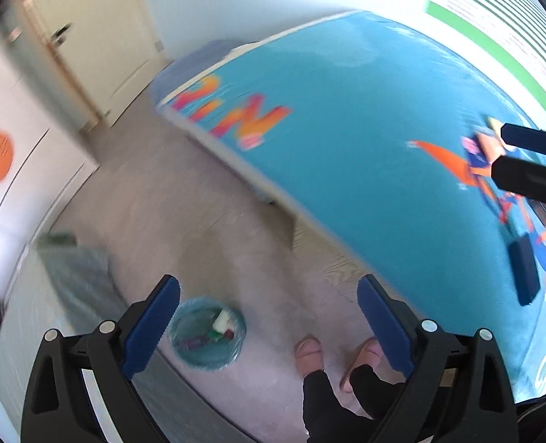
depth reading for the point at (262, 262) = 95.1 centimetres
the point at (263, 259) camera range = 95.7 centimetres
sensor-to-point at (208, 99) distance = 28.2 centimetres
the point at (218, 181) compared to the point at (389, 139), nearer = the point at (389, 139)
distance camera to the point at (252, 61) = 31.3 centimetres
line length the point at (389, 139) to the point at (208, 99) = 24.4 centimetres
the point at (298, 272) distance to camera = 92.9 centimetres
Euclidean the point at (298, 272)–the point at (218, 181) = 58.0 centimetres
